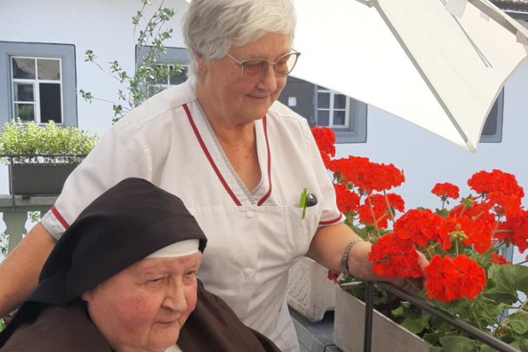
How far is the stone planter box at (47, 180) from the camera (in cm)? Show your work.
Edges: (8, 167), (77, 166)
Physical size ≈ 39.0 cm
Size in pixels = sqrt((77 - 8)^2 + (167 - 166)^2) = 69 px
Focal length ≈ 660 px
Distance = focal length * physical size / size in pixels = 660 * 39.0 / 69 = 373.0 cm
